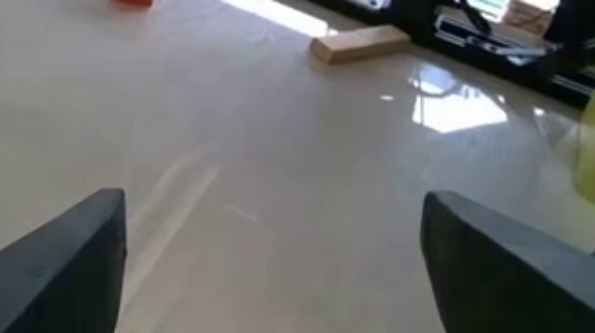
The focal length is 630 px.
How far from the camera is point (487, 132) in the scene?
0.611 m

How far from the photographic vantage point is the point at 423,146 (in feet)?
1.830

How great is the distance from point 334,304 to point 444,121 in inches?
10.93

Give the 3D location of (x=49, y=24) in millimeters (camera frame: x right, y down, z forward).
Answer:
(-222, -127, 527)

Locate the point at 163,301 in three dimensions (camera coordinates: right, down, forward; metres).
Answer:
(-0.075, 0.074, 0.347)

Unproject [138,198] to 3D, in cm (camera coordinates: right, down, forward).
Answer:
(-10.4, 2.1, 39.9)

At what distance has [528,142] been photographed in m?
0.622

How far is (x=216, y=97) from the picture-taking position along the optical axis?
0.518m

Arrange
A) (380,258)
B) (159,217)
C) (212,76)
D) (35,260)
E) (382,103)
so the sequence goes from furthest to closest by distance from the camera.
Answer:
1. (382,103)
2. (212,76)
3. (380,258)
4. (159,217)
5. (35,260)

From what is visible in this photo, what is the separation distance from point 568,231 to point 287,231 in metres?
0.239

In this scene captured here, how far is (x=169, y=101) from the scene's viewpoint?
0.493 m

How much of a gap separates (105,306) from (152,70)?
45.3 centimetres

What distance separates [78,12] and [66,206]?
258mm

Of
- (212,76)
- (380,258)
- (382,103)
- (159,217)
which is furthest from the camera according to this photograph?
(382,103)

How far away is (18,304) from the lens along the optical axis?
0.064m

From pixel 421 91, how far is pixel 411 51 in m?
0.087

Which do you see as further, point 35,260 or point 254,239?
point 254,239

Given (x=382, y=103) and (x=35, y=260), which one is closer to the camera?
(x=35, y=260)

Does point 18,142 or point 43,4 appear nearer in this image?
point 18,142

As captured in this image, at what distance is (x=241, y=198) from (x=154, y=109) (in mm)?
110

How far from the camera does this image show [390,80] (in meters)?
0.639

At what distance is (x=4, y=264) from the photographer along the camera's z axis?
7.3 centimetres

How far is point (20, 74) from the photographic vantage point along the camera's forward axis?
0.458 m
